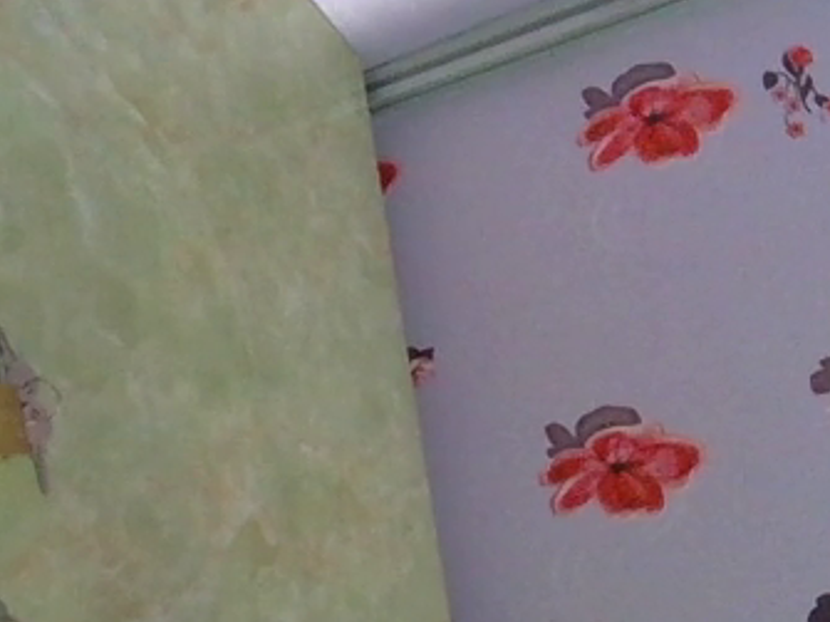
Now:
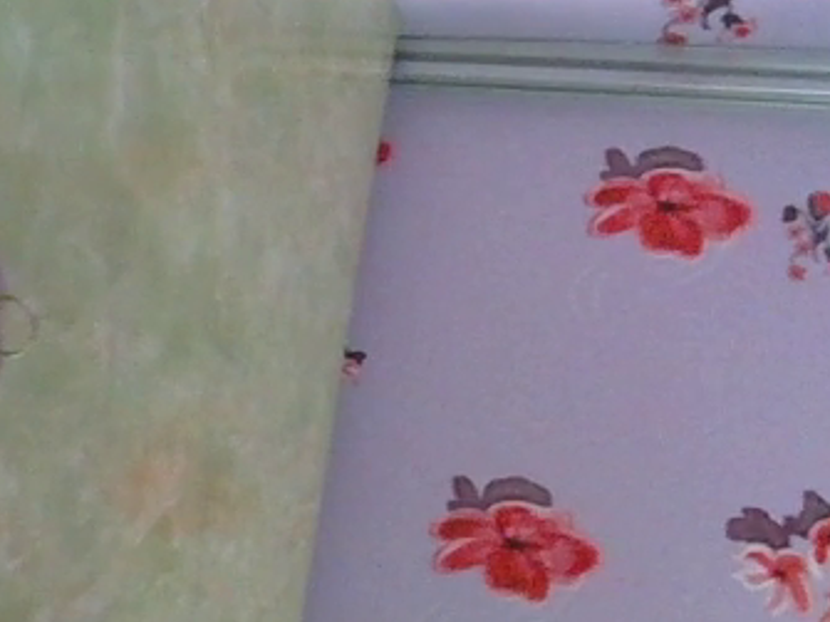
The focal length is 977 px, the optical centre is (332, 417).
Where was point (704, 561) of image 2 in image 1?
[801, 422]
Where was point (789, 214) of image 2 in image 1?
[769, 80]
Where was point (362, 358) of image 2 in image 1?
[432, 352]
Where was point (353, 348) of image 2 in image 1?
[418, 347]
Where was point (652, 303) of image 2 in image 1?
[670, 209]
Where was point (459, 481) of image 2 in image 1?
[551, 429]
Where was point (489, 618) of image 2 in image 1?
[619, 540]
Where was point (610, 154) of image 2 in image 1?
[587, 94]
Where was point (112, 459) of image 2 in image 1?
[179, 483]
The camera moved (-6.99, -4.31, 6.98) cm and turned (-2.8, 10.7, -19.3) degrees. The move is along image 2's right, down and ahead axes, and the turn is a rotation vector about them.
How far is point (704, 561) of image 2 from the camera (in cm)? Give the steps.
Same point in image 1: (801, 422)
Lens distortion: small
Without the rotation = (801, 422) rotated by (2.8, -10.7, 19.3) degrees = (577, 491)
Parallax in x = 577 − 704 = -127 px
Pixels from centre = 577 − 332 = 245 px
Depth = (focal length × move right − pixels from centre × move ahead) / parallax = (977 × (-6.99) − 245 × 6.98) / (-127) = (-6829.23 − 1710.1) / (-127) = -8539.33 / (-127) = 67.2 cm
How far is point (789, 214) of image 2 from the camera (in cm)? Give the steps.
Same point in image 1: (769, 80)
Lens distortion: small
Without the rotation = (769, 80) rotated by (2.8, -10.7, 19.3) degrees = (659, 178)
Parallax in x = 659 − 789 = -130 px
Pixels from centre = 659 − 332 = 327 px
Depth = (focal length × move right − pixels from centre × move ahead) / parallax = (977 × (-6.99) − 327 × 6.98) / (-130) = (-6829.23 − 2282.46) / (-130) = -9111.69 / (-130) = 70.1 cm
